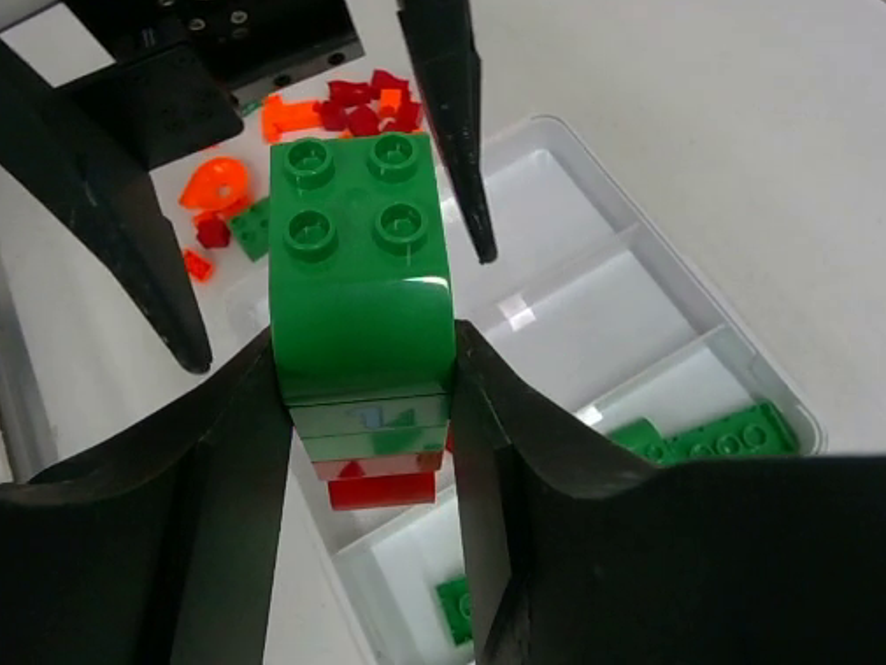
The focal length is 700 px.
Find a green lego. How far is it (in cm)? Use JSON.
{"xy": [362, 304], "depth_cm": 12.1}
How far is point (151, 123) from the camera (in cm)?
22.5
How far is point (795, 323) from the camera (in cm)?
43.2
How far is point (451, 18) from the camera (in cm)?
18.3
